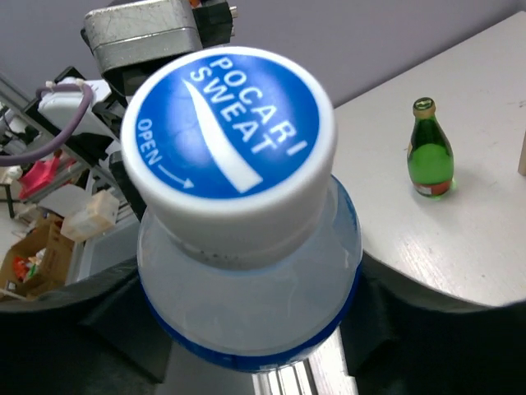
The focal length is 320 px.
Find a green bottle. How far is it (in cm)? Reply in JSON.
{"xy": [430, 154], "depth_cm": 48.4}
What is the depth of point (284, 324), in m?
0.080
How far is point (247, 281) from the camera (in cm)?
7.5
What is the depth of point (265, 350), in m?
0.081
